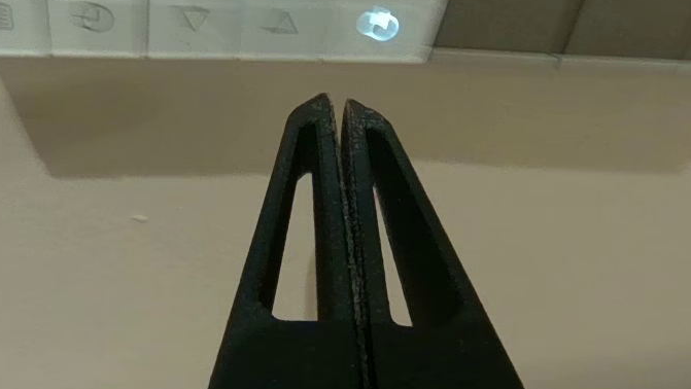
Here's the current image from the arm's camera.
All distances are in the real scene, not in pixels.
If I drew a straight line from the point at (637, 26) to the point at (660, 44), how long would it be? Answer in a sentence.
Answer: The segment joining the point at (637, 26) and the point at (660, 44) has a length of 1 centimetre.
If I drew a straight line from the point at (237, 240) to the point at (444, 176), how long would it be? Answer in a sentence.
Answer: The segment joining the point at (237, 240) and the point at (444, 176) has a length of 6 centimetres.
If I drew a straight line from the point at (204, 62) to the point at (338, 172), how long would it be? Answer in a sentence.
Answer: The segment joining the point at (204, 62) and the point at (338, 172) has a length of 5 centimetres.
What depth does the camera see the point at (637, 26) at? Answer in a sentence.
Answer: The estimated depth of the point at (637, 26) from the camera is 14 centimetres.
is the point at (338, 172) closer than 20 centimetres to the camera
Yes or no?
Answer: Yes
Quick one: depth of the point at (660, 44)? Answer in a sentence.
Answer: The estimated depth of the point at (660, 44) from the camera is 15 centimetres.
